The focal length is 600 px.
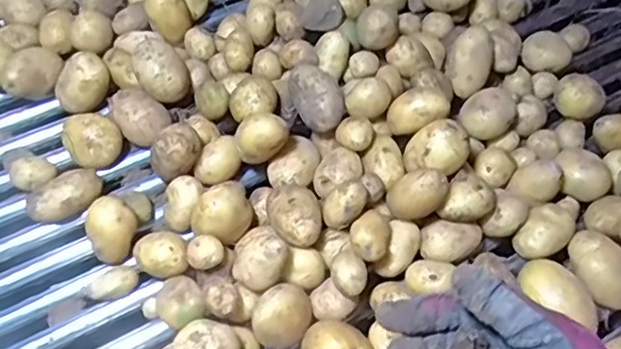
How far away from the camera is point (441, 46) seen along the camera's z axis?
0.583 meters

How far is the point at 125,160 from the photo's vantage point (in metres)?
0.542

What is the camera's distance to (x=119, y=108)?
520 millimetres

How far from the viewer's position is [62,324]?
1.539 ft

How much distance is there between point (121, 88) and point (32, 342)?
23.1 cm

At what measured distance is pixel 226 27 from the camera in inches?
22.80

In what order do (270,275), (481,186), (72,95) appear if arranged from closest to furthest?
(270,275), (481,186), (72,95)

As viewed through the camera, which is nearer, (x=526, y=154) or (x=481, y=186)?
(x=481, y=186)

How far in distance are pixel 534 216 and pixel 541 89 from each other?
5.90 inches

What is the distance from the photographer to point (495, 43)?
1.805 ft

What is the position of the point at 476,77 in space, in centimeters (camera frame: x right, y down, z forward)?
(15.0, -8.8, 54.1)

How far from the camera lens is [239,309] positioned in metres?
0.441

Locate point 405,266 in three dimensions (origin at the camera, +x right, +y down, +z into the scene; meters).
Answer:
(0.076, 0.074, 0.479)

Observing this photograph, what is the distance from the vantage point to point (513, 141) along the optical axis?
1.838 feet

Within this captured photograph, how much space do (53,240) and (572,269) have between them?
0.432 m

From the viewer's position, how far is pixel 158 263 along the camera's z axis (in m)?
0.454

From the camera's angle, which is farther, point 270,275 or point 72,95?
point 72,95

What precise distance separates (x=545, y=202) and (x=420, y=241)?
0.117 meters

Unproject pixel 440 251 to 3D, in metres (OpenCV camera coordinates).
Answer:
(0.106, 0.063, 0.488)

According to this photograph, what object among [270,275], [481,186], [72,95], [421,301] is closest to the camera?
[421,301]

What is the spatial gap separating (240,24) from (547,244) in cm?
34.2

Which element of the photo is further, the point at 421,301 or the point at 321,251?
the point at 321,251

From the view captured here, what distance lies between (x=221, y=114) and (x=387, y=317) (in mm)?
242
